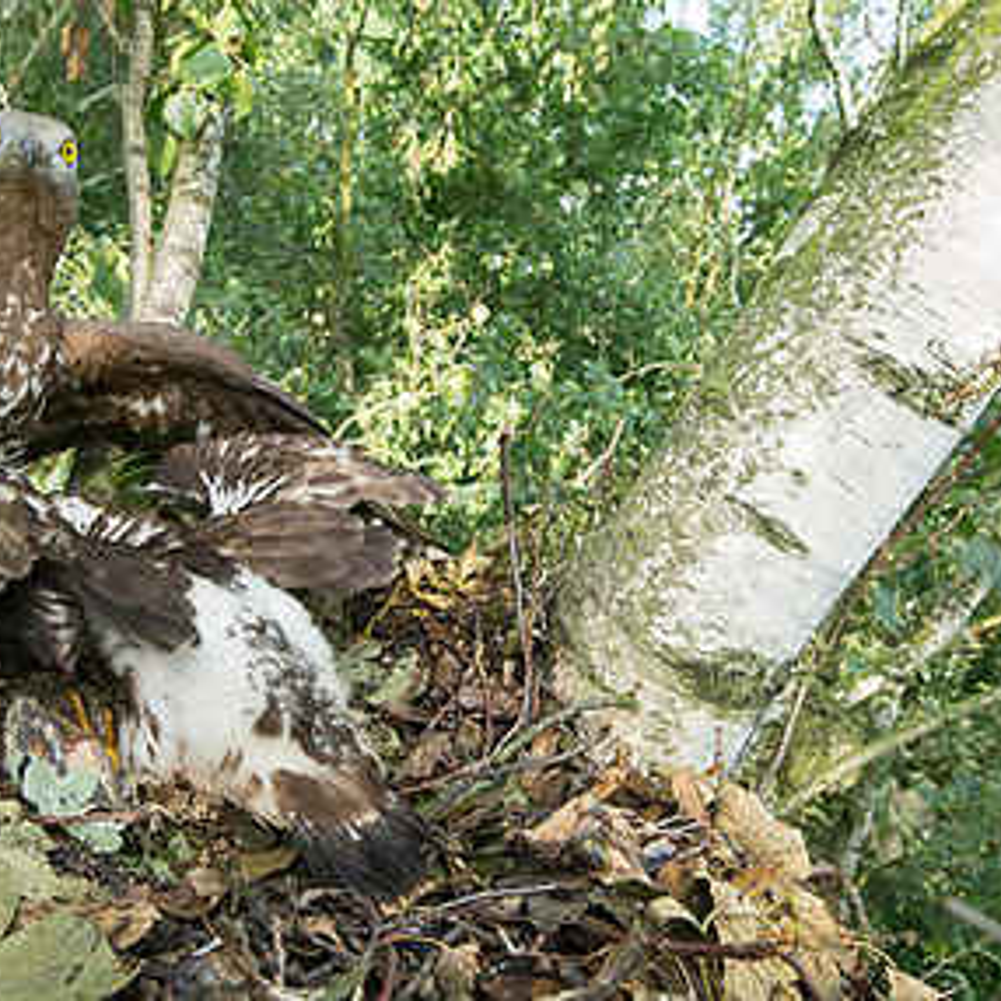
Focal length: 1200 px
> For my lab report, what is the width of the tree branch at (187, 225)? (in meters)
0.06
